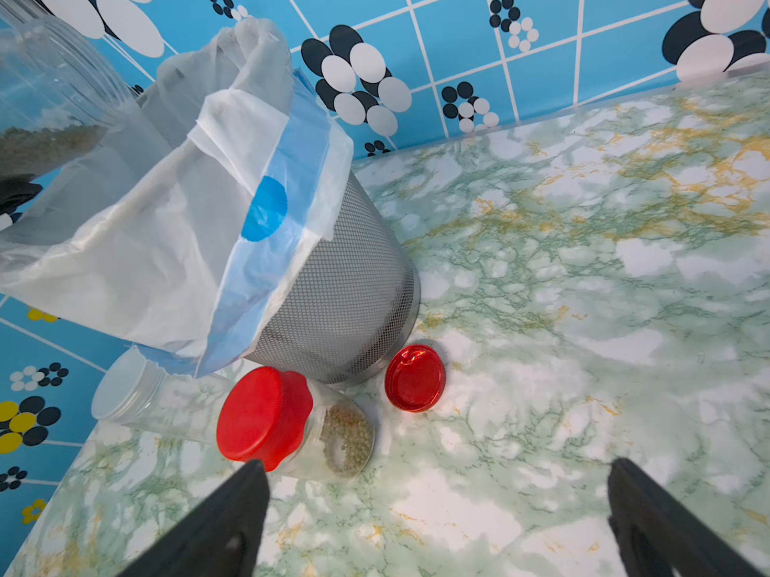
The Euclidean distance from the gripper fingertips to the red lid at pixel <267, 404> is 210 millimetres.
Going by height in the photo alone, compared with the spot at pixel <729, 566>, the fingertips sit higher.
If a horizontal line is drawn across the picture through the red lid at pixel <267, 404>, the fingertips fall below it.
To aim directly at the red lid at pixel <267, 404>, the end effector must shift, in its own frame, down.
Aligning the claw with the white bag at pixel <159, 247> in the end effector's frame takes 151 millimetres to the left and 16 millimetres up.
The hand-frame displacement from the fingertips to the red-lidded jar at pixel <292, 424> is 105 millimetres to the left, 121 millimetres down and 127 millimetres forward.
